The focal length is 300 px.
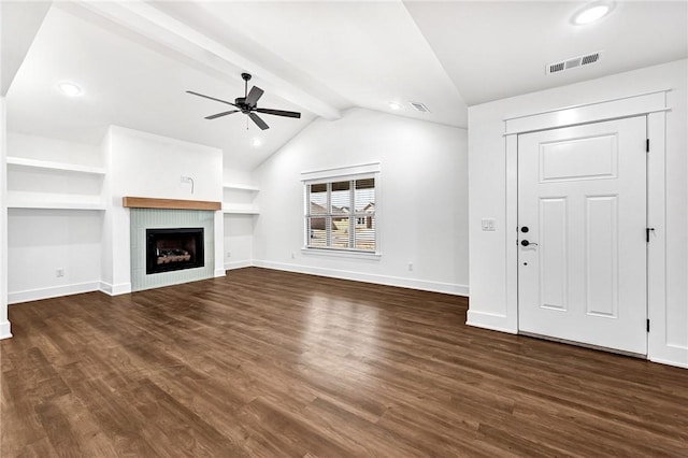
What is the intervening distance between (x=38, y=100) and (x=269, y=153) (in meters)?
4.00

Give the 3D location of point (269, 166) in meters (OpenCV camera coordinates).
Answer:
(-1.85, -1.56, 7.54)

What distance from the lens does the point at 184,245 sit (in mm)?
6207

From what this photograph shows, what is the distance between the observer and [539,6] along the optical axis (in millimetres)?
1881

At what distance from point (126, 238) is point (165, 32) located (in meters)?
3.35

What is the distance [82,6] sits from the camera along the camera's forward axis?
300 centimetres

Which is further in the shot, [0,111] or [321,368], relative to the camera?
[0,111]

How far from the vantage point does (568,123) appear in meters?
2.87

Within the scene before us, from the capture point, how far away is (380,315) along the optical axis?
3846 mm

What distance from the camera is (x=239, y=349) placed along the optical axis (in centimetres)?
283

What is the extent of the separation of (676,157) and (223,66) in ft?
15.9

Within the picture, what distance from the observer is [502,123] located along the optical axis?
10.6 ft

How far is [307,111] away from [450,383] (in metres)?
5.36

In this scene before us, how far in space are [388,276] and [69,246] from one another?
541 cm

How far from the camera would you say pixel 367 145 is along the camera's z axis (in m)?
5.86

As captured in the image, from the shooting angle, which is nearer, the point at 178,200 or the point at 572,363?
the point at 572,363

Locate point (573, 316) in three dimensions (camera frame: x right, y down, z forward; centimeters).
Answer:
(219, 84, 291)

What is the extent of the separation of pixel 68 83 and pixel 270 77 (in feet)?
8.51

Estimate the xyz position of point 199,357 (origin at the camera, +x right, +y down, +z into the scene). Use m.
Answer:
(-1.27, 1.13, 2.68)

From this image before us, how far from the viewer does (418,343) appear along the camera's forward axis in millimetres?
2967

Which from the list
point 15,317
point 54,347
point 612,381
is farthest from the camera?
point 15,317

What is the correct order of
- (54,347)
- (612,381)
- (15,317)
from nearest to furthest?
1. (612,381)
2. (54,347)
3. (15,317)
